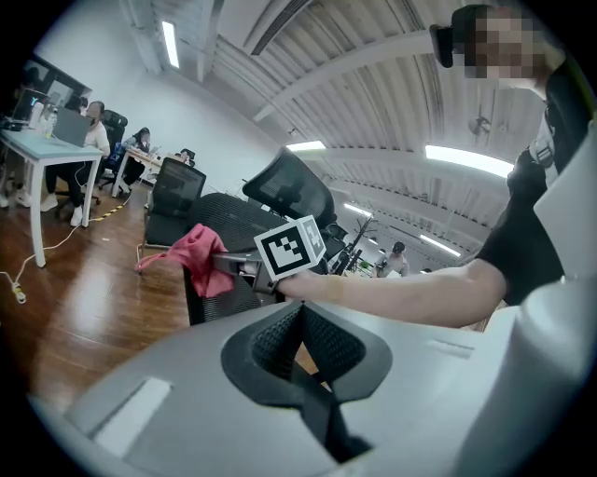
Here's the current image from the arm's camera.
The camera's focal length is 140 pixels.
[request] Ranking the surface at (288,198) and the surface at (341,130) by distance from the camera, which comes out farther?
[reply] surface at (341,130)
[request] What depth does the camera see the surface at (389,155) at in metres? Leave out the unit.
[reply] 2.06
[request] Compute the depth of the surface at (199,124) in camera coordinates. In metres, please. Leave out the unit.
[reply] 2.28
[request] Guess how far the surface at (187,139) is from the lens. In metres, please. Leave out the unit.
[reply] 2.26
